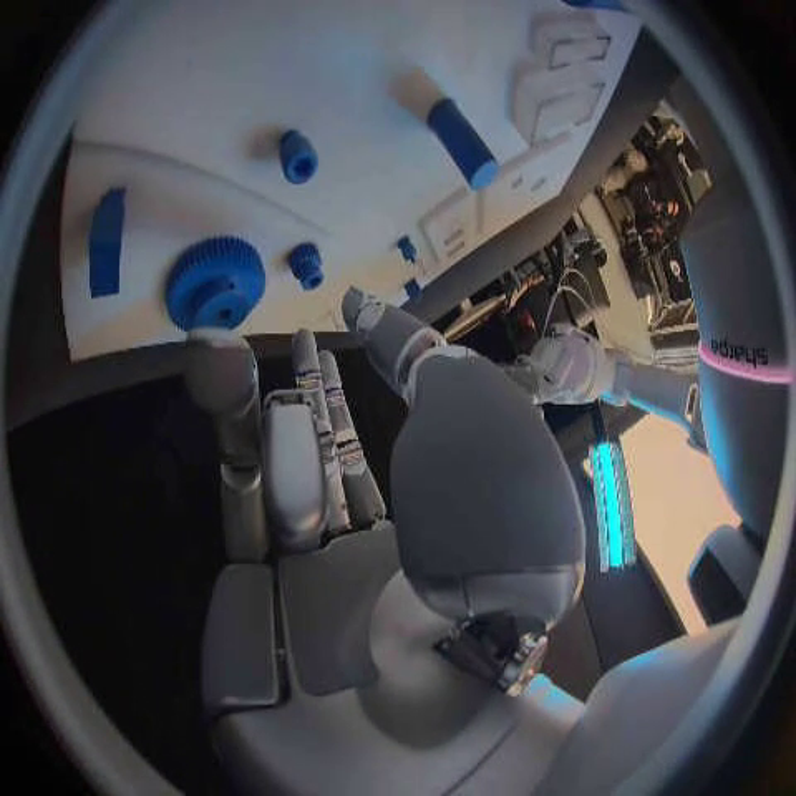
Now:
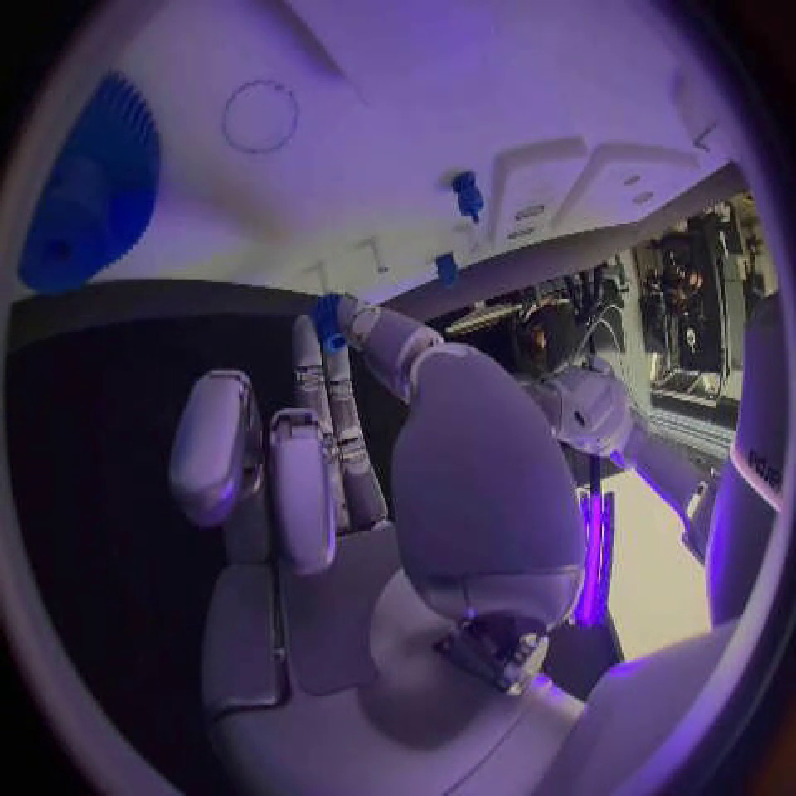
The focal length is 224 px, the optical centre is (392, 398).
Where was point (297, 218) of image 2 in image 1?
[316, 290]
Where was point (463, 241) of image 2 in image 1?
[418, 270]
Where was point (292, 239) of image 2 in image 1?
[313, 301]
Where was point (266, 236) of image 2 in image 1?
[299, 303]
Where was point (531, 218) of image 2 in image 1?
[456, 239]
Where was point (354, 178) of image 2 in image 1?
[343, 263]
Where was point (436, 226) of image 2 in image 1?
[396, 267]
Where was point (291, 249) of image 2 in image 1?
[312, 307]
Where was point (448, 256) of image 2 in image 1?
[412, 281]
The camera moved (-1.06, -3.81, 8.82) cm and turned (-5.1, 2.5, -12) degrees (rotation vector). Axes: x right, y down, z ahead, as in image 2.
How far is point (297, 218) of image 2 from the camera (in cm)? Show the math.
Match in image 1: (316, 290)
Lens distortion: too large to triangulate
Estimated depth ≈ 9.5 cm
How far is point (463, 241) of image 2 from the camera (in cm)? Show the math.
Match in image 1: (418, 270)
Lens distortion: too large to triangulate
Estimated depth ≈ 18.2 cm
